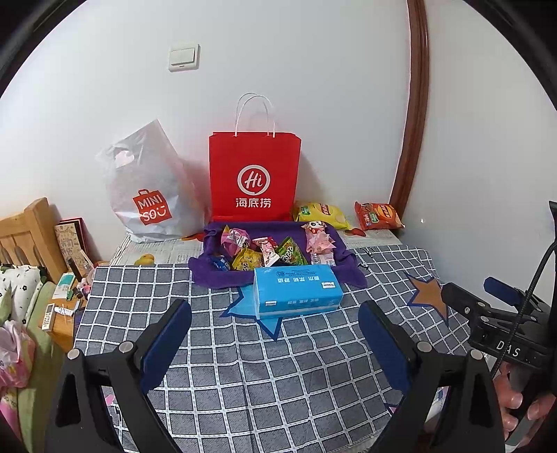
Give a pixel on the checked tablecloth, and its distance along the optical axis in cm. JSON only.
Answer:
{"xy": [278, 365], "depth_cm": 29.6}

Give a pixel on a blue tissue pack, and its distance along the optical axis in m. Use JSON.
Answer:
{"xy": [296, 291], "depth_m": 0.364}

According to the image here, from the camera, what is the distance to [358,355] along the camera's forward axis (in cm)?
30.9

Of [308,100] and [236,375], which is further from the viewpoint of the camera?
[308,100]

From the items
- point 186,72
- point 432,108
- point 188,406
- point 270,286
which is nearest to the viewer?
point 188,406

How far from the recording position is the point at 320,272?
40.6 centimetres

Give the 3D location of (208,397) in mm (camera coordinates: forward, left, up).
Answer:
(240, 97, -224)

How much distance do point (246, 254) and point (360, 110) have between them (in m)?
0.595

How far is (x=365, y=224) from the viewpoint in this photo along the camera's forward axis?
0.681 meters

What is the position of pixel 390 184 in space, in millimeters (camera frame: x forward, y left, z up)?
(754, -464, 235)

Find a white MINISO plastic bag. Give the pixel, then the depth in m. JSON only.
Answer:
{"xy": [150, 194], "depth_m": 0.454}

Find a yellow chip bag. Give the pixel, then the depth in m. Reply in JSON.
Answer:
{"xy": [321, 214], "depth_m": 0.655}

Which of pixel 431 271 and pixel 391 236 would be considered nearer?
pixel 431 271

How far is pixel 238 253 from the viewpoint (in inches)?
18.63

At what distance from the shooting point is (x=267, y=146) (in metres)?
0.488

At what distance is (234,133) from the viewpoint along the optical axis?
53.2 cm

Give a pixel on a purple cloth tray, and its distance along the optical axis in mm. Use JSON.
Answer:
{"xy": [216, 275], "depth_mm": 411}

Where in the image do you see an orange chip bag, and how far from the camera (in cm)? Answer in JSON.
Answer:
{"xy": [377, 216], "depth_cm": 69.8}

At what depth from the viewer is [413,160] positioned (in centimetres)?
65.4

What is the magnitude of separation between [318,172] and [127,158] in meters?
0.570

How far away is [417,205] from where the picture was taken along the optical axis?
68.3 centimetres

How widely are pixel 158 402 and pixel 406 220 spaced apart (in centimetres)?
94.5

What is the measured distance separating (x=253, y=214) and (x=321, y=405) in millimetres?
490
